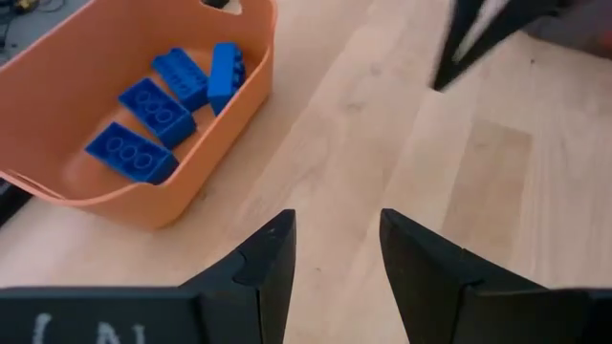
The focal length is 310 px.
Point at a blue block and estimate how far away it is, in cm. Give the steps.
Pixel: (166, 118)
Opposite edges: (145, 125), (172, 98)
Span in pixels = √((172 − 145)² + (125 − 98)²) = 38 px
True span ≈ 3.0 cm
Distance = focal length × true span ÷ span in pixels = 310 × 3.0 ÷ 38 = 24.5 cm
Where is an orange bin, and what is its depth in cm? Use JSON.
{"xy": [64, 80], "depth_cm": 23.8}
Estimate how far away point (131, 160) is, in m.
0.231
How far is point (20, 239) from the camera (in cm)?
23.2
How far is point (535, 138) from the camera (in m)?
0.255
